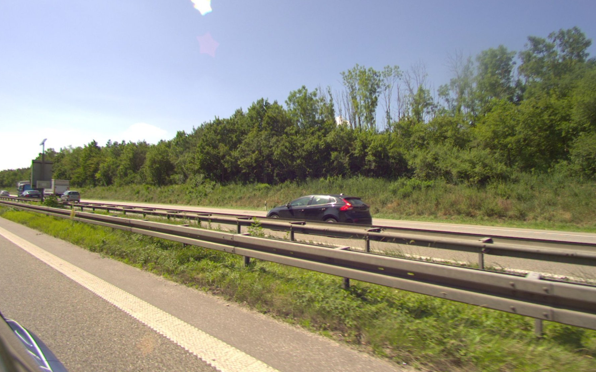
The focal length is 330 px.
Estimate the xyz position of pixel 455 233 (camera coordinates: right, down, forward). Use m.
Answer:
(2.66, 0.79, 5.63)

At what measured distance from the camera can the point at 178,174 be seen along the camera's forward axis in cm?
6032

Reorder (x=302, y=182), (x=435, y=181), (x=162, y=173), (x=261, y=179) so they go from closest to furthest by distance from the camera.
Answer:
(x=435, y=181), (x=302, y=182), (x=261, y=179), (x=162, y=173)

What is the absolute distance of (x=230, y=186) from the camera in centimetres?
4981

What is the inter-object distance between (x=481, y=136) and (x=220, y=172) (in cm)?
3612

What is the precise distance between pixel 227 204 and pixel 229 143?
1448cm

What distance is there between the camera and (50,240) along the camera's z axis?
9705mm

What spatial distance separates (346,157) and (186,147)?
40.8 metres

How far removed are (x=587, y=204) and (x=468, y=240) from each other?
20165 mm

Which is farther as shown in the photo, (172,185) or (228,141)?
(172,185)

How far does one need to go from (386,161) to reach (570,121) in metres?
14.8

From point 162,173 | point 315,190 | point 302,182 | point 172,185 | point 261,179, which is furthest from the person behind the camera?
point 162,173

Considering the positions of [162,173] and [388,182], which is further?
[162,173]

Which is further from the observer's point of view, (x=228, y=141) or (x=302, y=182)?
(x=228, y=141)

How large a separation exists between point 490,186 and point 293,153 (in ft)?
74.2

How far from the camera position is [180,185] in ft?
192

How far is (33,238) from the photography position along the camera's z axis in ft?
33.8

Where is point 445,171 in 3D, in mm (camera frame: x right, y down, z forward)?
(12443, -1251, 28056)

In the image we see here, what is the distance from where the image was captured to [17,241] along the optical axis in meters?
9.75

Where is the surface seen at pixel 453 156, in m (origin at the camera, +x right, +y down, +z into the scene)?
(13.43, -2.52, 28.63)

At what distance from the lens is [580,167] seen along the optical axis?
2229 cm

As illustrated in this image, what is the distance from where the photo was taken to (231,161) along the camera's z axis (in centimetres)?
4785

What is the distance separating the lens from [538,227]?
19902mm
